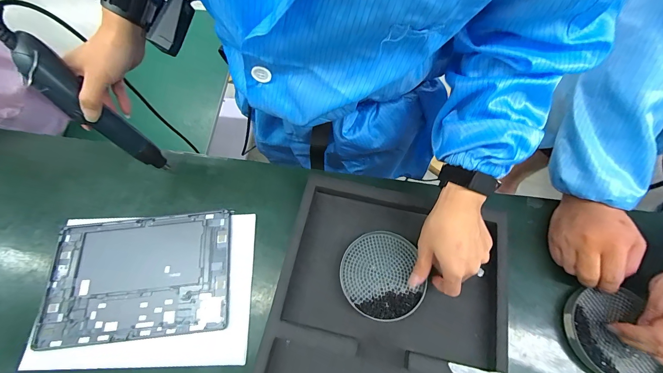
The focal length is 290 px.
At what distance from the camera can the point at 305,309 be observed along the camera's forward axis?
384mm

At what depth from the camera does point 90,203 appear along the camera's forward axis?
46.8 centimetres

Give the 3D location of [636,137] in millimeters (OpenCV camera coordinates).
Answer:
(365, -59, 353)

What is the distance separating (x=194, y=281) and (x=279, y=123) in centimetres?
26.8

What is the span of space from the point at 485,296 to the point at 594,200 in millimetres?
191

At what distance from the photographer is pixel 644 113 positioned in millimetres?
343

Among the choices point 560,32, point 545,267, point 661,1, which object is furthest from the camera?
point 545,267

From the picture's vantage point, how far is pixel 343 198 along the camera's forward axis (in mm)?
445

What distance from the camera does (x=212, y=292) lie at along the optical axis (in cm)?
41.1

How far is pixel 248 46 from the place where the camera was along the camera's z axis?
264 mm

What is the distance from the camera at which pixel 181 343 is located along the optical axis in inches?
15.39

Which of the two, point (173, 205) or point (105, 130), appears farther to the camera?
point (173, 205)

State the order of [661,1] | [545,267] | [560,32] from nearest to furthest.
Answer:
[560,32]
[661,1]
[545,267]

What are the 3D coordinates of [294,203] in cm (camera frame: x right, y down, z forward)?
(-5.8, 2.7, 46.4)

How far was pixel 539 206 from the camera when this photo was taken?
17.88 inches

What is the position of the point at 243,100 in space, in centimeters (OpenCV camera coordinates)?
(-13.3, -13.0, 44.4)

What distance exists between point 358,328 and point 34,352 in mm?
429

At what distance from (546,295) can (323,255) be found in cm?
31.6

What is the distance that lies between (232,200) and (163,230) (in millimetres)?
110

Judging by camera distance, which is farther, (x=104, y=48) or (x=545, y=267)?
(x=545, y=267)

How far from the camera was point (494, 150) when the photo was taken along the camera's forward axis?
0.295 metres

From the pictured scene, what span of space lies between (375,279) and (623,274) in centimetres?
29.9

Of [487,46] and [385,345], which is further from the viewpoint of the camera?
[385,345]
